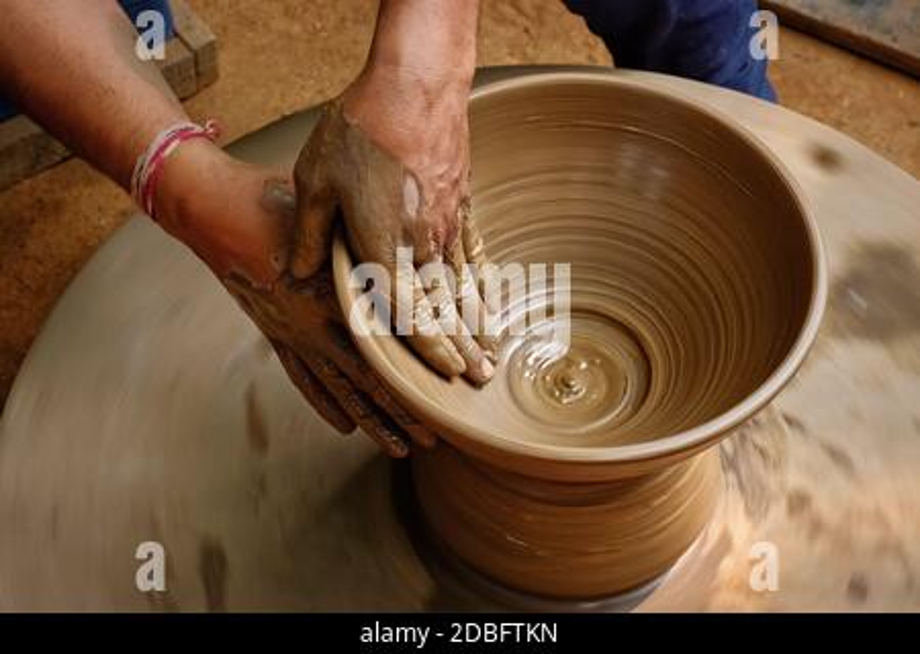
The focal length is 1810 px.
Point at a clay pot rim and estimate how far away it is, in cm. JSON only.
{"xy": [634, 450], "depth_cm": 91.6}
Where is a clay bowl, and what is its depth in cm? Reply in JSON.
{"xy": [636, 332], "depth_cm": 114.4}
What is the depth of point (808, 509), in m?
1.089
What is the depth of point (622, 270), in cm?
114.8
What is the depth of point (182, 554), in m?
1.079
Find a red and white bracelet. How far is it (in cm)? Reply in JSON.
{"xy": [160, 156], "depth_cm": 111.5}
